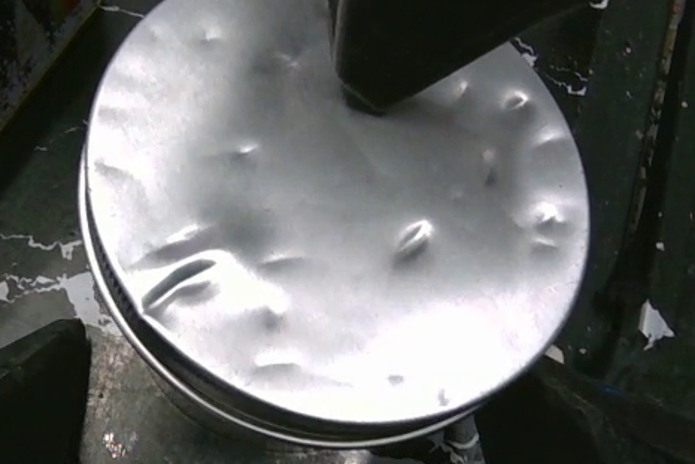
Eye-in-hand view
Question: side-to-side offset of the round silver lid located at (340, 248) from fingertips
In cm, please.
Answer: right by 1.1 cm

